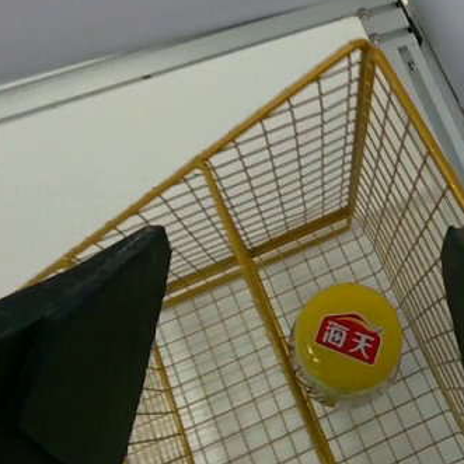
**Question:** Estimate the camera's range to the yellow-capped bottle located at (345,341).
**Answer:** 17.2 cm.

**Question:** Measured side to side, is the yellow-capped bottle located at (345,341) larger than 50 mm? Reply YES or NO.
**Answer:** NO.

